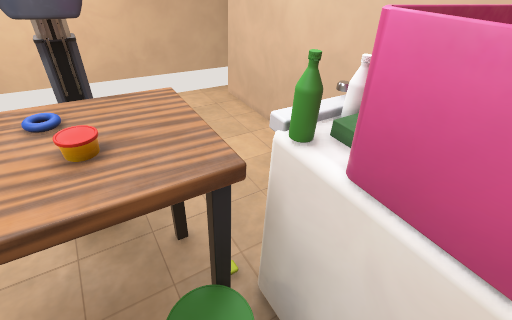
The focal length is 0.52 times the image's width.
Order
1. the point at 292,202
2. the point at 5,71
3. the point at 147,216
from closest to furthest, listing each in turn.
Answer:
the point at 292,202 → the point at 147,216 → the point at 5,71

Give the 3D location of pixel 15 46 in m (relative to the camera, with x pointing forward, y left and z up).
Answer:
(2.750, 2.418, 1.141)

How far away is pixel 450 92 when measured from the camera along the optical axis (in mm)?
384

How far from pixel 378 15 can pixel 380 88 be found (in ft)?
4.277

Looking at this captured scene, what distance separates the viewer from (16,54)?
2784 mm

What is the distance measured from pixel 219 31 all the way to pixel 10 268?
344.8cm

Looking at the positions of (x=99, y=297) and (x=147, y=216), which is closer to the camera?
(x=99, y=297)

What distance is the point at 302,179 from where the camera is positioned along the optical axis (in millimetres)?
741

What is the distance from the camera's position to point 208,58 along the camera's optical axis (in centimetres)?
389.9

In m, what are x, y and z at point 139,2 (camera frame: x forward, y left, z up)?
(3.120, 1.329, 1.796)

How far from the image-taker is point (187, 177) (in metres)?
0.636

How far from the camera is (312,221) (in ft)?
2.473

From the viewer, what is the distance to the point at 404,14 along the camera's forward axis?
406 millimetres

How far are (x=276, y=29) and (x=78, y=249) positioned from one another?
2.055 m

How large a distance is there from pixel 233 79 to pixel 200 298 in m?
2.579

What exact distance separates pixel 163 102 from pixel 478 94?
2.886 ft

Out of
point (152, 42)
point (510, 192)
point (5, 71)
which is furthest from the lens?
point (152, 42)

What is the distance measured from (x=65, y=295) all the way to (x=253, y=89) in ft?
7.295

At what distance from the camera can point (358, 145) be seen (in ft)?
1.830

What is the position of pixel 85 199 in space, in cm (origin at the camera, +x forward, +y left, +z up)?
(56.0, 34.9, -8.1)

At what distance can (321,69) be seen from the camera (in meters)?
1.952

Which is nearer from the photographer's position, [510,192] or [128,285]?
[510,192]
